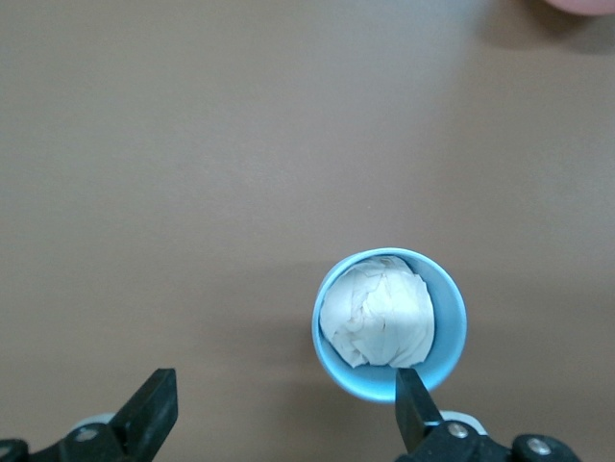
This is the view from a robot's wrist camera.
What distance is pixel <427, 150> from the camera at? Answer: Roughly 11.5 in from the viewpoint.
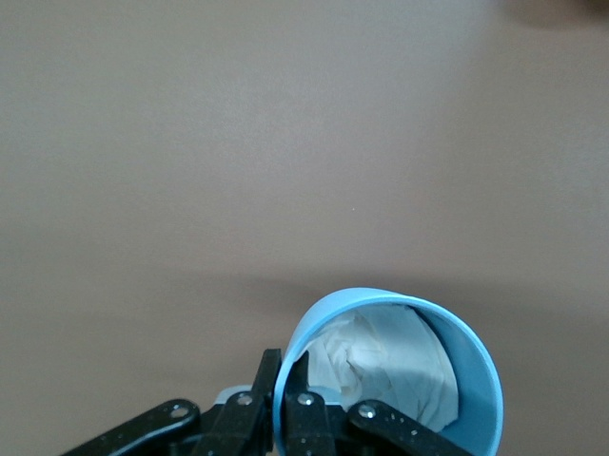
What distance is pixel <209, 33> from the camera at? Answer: Roughly 9.8 in from the viewpoint.
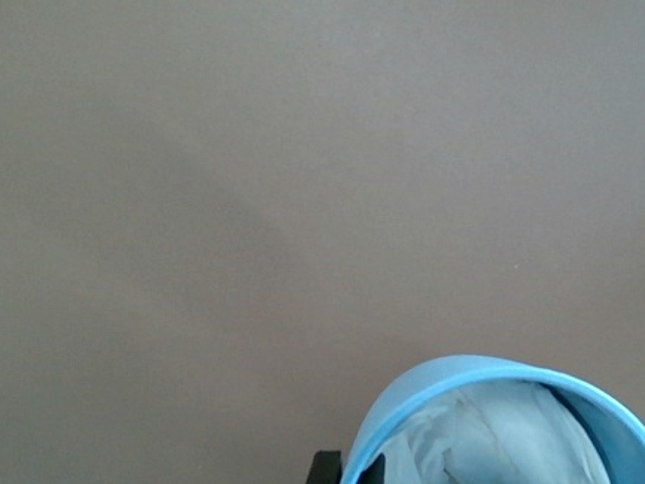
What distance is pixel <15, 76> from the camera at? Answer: Roughly 14.3 in from the viewpoint.
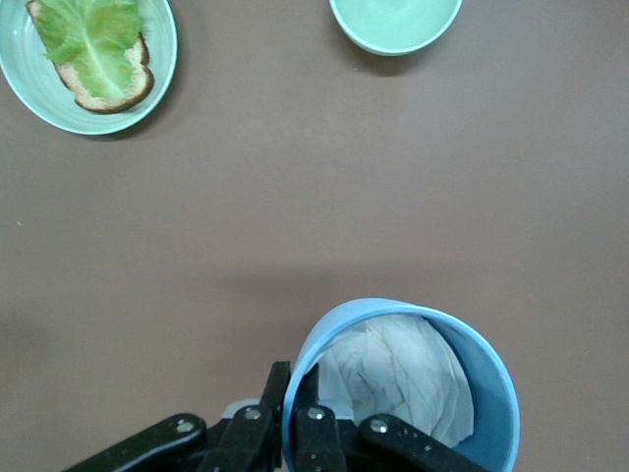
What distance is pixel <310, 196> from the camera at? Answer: Roughly 17.8 in from the viewpoint.
